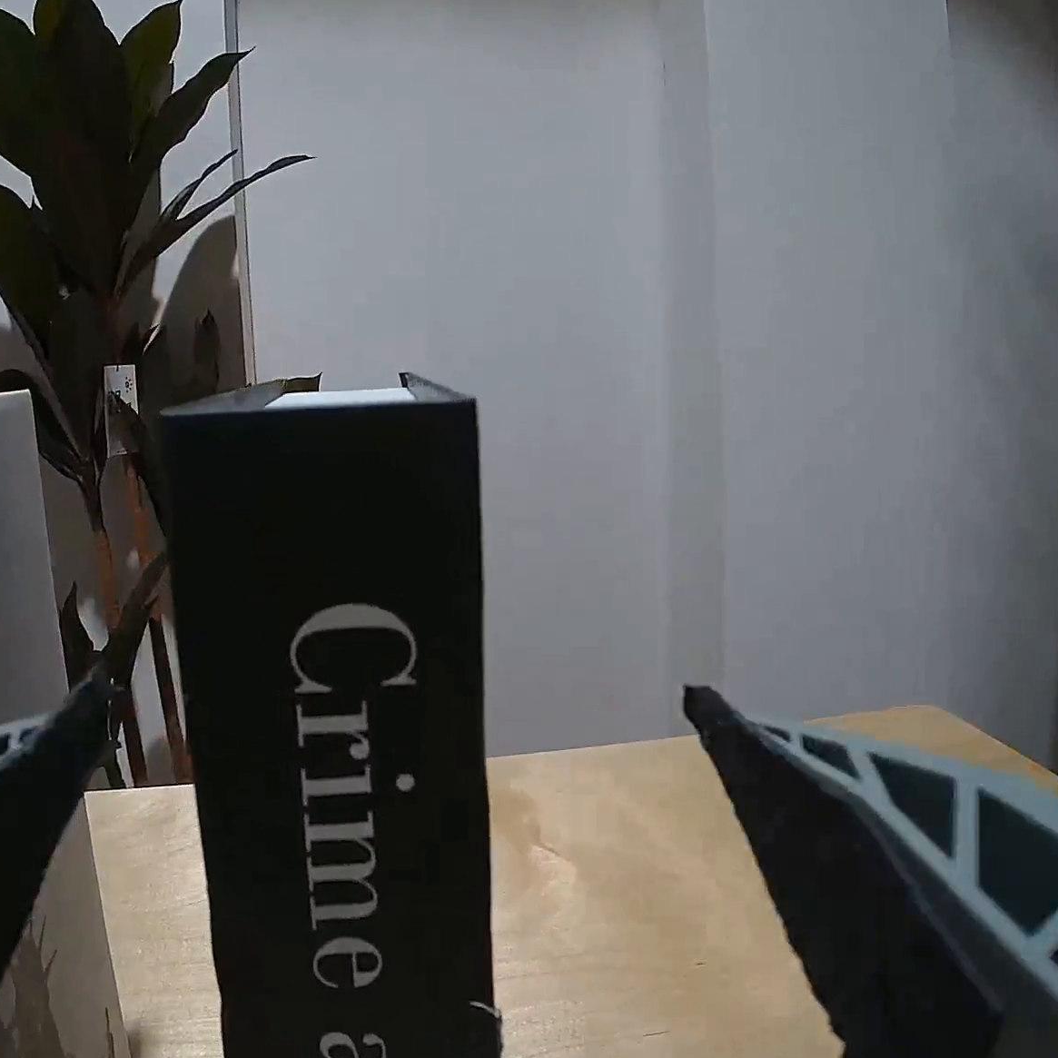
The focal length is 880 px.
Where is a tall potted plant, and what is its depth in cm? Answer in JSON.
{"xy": [80, 106], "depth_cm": 104.5}
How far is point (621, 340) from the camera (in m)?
1.66
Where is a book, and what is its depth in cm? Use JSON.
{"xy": [322, 525], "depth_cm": 10.8}
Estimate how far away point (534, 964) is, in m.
0.38
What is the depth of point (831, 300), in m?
1.51
